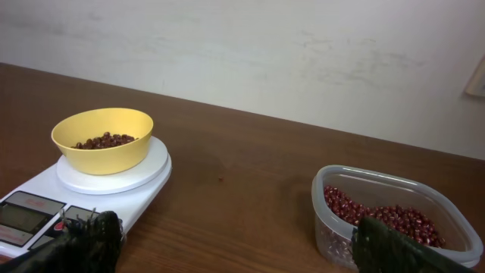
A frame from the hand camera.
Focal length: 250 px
- lateral offset of the bowl at (117, 120) from the gripper fingers, in m?
- Left: 0.191m.
- lateral offset of the scale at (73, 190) from the gripper fingers, in m?
- Left: 0.203m.
- How far does the hand need to go straight ahead to be even with the scale, in m?
- 0.167m.
- How far forward of the tool tip is the bowl at (117, 120), along the tool axis, in m?
- 0.278m.
